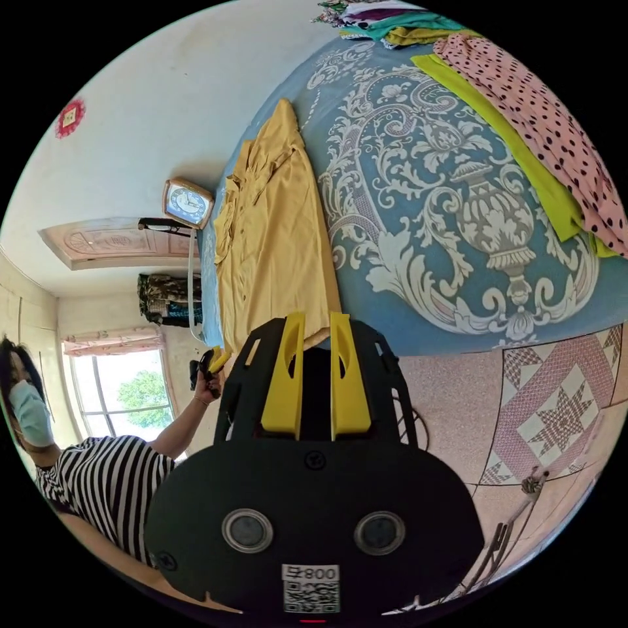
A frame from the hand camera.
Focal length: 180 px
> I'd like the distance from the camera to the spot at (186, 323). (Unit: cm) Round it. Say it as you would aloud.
two hundred seventy-four centimetres
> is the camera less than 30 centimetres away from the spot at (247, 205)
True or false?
false
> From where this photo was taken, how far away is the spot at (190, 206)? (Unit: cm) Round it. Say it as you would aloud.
one hundred three centimetres
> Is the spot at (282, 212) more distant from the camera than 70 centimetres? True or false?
false
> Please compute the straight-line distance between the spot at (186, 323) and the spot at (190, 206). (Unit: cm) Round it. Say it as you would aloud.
two hundred thirty-four centimetres
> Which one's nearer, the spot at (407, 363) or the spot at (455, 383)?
the spot at (455, 383)
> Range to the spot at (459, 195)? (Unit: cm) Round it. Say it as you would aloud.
thirteen centimetres
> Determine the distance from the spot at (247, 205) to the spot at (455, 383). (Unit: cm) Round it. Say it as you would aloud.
one hundred five centimetres
